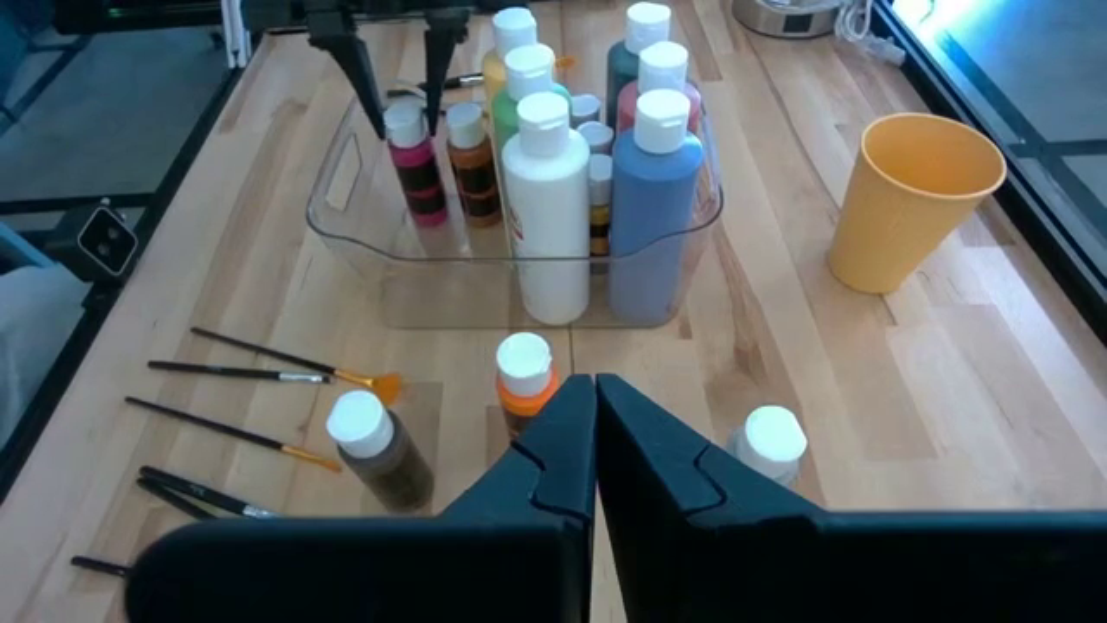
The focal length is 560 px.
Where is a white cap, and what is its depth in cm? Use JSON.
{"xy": [358, 421], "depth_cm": 26.1}
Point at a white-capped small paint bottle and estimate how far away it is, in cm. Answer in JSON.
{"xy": [767, 443], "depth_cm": 24.3}
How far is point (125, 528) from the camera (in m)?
0.335
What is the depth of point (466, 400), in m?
0.377
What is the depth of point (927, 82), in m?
0.538
